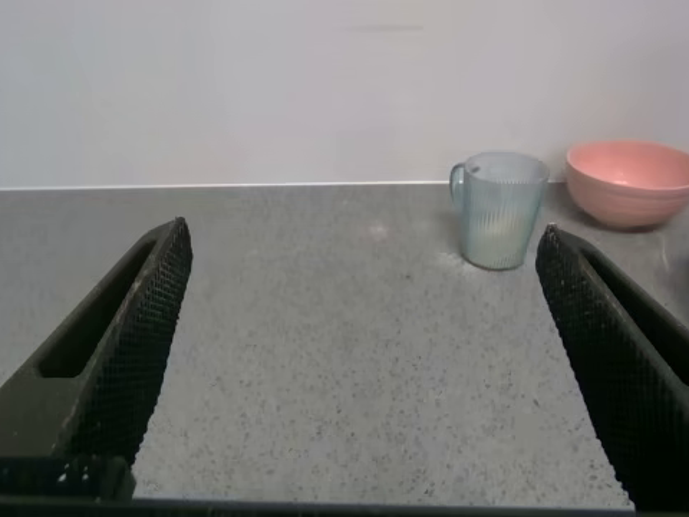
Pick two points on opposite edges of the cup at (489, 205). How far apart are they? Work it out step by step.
True span ≈ 12.7 cm
Endpoints: (473, 263), (505, 153)
Span in pixels = √((505 − 473)² + (263 − 153)²) = 115 px
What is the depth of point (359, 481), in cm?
32.2
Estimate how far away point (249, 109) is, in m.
0.681
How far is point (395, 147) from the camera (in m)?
0.685
